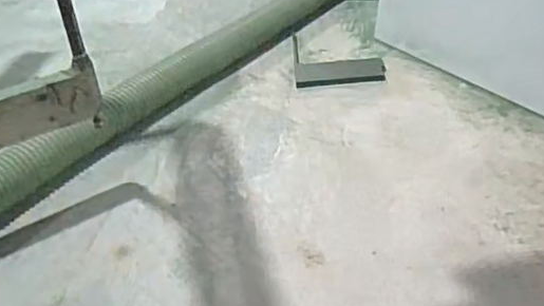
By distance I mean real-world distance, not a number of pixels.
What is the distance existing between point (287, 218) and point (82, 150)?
18.65 inches

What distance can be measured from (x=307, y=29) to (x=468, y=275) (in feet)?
3.278

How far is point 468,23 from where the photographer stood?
1.531 metres

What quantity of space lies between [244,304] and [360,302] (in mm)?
191

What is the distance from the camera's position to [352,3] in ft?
6.211

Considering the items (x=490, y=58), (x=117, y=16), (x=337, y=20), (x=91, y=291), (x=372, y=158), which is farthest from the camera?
(x=117, y=16)

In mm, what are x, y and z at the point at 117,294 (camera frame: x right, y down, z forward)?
(-257, 238, 1093)

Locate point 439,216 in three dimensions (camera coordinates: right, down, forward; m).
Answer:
(0.311, 0.119, 1.137)

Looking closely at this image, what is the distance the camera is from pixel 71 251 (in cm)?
120.2

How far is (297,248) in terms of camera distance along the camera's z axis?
113.0cm

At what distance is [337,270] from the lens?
42.20 inches

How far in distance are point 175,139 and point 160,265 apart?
0.384 m

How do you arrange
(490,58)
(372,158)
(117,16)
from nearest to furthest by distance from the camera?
(372,158) < (490,58) < (117,16)

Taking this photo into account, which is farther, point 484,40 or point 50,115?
point 484,40

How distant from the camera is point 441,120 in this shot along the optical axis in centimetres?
137.1

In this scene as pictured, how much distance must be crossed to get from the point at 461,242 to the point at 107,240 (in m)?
0.652

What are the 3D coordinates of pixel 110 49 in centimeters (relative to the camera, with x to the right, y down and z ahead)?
(-46.0, -29.9, 183.9)

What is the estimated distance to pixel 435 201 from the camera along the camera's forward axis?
46.16 inches

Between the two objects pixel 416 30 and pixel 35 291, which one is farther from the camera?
pixel 416 30

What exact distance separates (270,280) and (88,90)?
0.490 metres

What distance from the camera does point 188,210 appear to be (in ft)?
4.110

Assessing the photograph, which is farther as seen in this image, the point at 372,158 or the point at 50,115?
the point at 372,158

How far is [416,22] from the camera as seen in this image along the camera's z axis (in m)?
1.615
